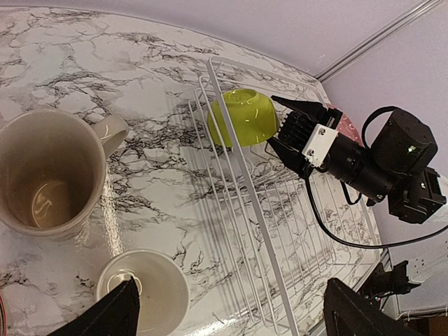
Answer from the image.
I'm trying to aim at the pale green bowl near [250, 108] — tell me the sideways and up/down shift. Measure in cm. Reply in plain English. For the TCP to aim directly at the pale green bowl, the required in-plane correction is 2.8 centimetres to the right and 3.6 centimetres up.
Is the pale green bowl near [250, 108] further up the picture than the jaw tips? Yes.
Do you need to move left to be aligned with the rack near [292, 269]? No
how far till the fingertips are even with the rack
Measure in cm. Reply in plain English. The forward distance from the fingertips along the gripper's axis to the rack is 23.1 centimetres.
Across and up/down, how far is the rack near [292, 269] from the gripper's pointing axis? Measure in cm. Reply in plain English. To center the rack near [292, 269] on the tool axis, the gripper moves 11.8 centimetres to the right and 24.4 centimetres down.
